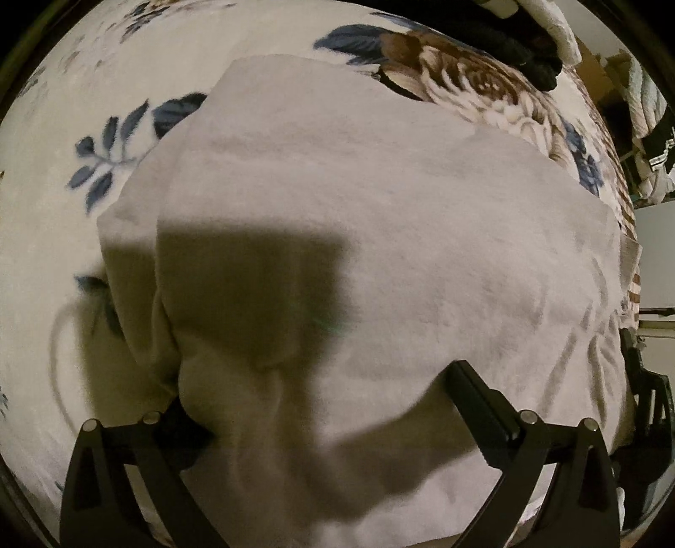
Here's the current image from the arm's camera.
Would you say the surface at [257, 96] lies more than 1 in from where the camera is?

yes

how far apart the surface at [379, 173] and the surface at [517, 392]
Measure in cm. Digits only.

13.1

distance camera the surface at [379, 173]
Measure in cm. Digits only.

9.8

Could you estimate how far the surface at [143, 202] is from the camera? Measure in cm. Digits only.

7.9

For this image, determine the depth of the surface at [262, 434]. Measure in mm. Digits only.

76

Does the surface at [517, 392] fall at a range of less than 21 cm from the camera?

yes

